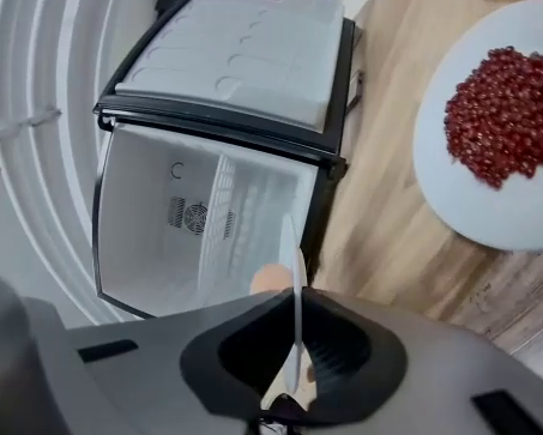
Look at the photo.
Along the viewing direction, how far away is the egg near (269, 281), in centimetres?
13.7 cm.
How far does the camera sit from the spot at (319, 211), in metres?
0.317 m.
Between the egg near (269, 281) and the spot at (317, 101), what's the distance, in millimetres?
222 mm.
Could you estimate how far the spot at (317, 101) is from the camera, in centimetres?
20.5 cm.
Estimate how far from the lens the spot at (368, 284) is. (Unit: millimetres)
171 mm.
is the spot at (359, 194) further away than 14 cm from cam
Yep.
